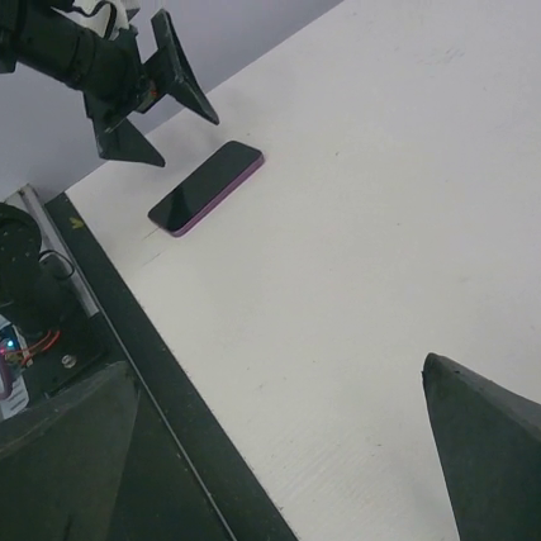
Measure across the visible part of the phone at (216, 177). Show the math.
Actual size ≈ 14.6 cm
Opposite edges: (161, 227), (251, 147)
Apparent size = √((251 − 161)² + (227 − 147)²) = 120 px
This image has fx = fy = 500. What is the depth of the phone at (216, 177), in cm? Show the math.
Distance from the camera = focal length × actual size ÷ apparent size = 500 × 14.6 ÷ 120 = 60.8 cm
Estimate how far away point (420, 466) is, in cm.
32.9
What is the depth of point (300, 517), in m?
0.335
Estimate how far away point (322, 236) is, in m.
0.484
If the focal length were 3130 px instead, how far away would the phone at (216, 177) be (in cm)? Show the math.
Distance from the camera = focal length × actual size ÷ apparent size = 3130 × 14.6 ÷ 120 = 380.8 cm
